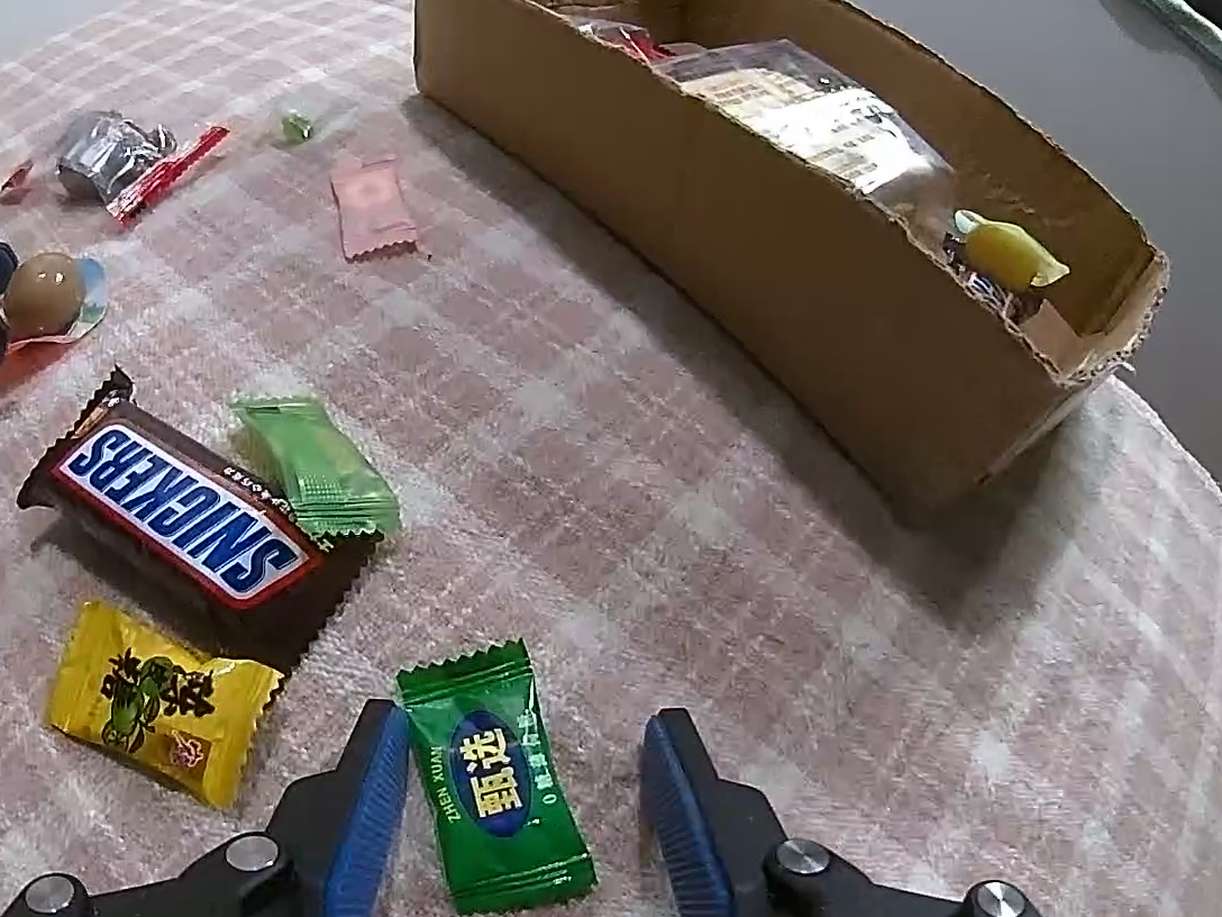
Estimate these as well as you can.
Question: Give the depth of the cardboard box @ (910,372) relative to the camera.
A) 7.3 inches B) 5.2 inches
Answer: B) 5.2 inches

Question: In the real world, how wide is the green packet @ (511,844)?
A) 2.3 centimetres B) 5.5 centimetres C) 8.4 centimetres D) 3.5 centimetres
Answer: A) 2.3 centimetres

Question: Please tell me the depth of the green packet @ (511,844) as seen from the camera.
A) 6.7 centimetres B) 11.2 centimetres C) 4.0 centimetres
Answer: B) 11.2 centimetres

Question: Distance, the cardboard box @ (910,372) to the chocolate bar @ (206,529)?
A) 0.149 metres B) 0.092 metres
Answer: A) 0.149 metres

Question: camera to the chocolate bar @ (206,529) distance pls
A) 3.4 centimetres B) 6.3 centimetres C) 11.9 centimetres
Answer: C) 11.9 centimetres

